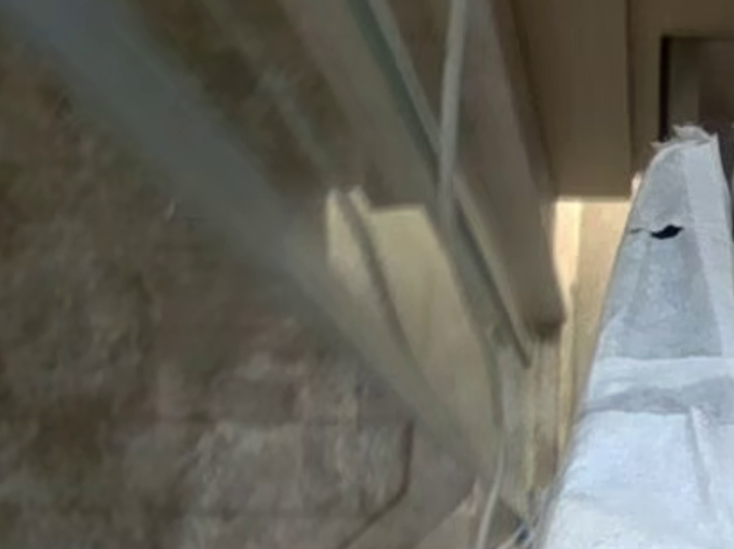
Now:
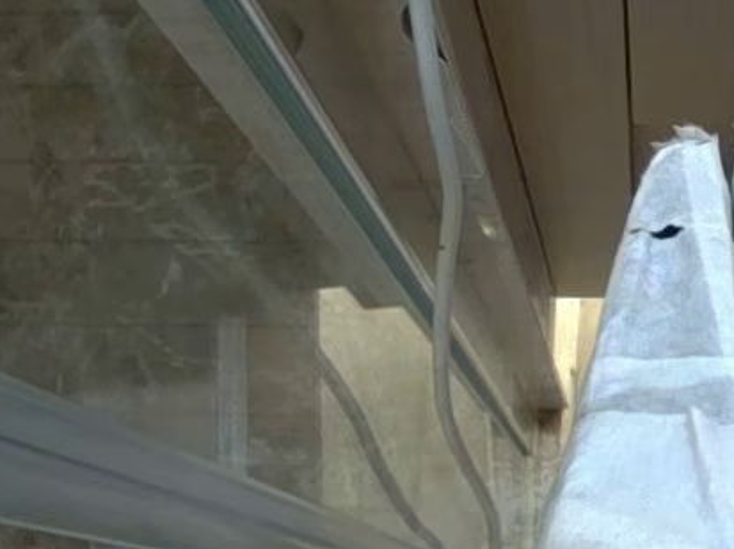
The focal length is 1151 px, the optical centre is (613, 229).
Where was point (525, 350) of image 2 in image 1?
[528, 251]
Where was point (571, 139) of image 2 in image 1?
[569, 12]
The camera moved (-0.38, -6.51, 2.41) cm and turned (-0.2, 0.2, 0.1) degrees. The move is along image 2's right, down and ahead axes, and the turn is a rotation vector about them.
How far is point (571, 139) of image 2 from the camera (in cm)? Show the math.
Match in image 1: (569, 12)
Lens distortion: small
With the camera's turn undone = (569, 12) rotated by (0.2, -0.2, -0.1) degrees = (565, 8)
Parallax in y = 8 - 139 = -131 px
Pixels from centre = 8 - 229 = -221 px
Depth = (focal length · move down - pixels from centre · move ahead) / parallax = (1151 · (-6.51) - (-221) · 2.41) / (-131) = (-7493.01 - (-532.61)) / (-131) = -6960.4 / (-131) = 53.1 cm
